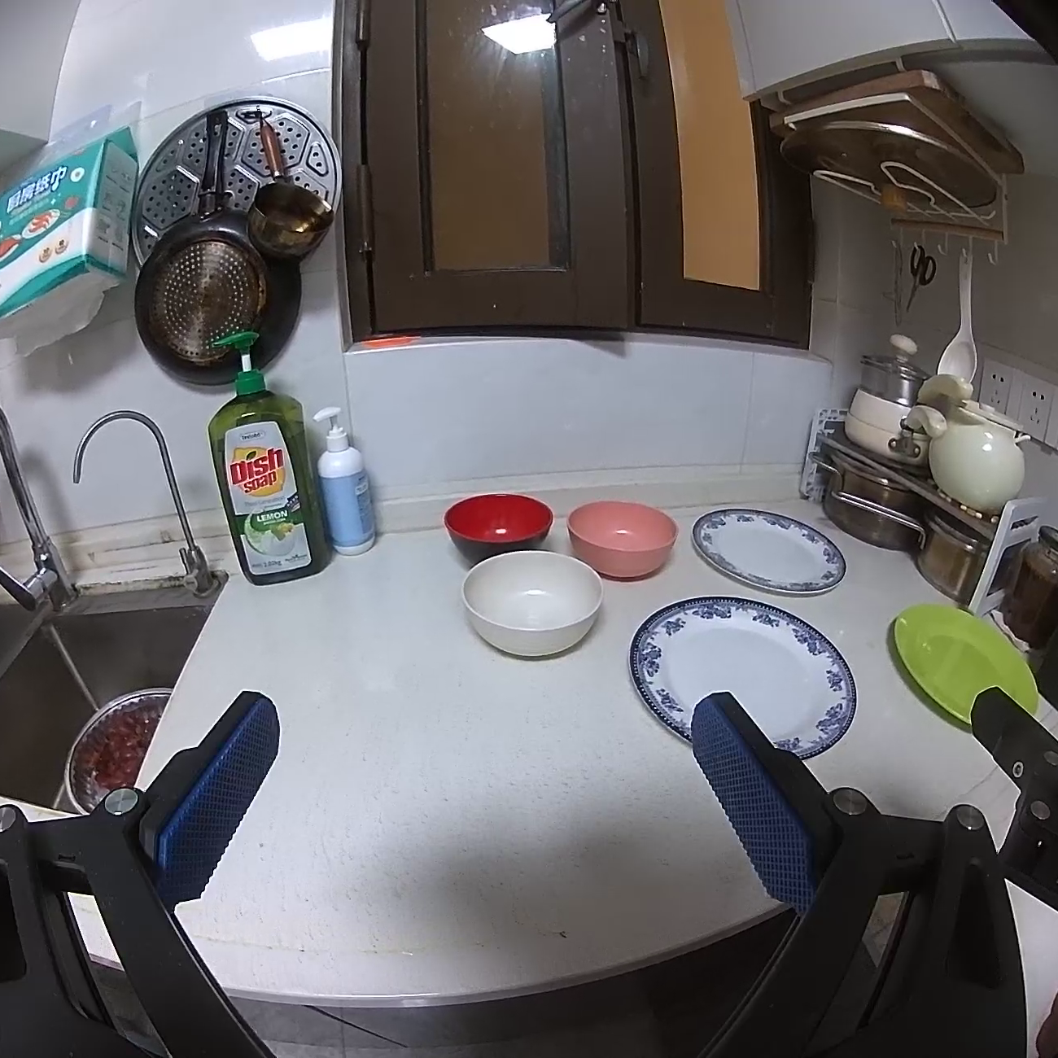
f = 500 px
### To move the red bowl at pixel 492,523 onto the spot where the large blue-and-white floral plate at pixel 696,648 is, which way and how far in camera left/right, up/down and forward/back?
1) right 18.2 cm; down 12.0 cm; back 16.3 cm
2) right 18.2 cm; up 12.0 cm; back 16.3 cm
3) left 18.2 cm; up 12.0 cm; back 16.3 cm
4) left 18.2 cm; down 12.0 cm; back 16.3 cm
1

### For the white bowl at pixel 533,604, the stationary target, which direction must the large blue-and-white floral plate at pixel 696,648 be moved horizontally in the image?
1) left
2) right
1

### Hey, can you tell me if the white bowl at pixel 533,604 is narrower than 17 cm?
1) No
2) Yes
2

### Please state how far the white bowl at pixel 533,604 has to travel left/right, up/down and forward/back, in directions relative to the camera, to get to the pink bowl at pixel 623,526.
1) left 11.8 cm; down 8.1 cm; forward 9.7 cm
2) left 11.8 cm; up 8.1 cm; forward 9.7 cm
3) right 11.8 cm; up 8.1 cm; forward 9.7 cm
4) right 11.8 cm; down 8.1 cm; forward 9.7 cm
3

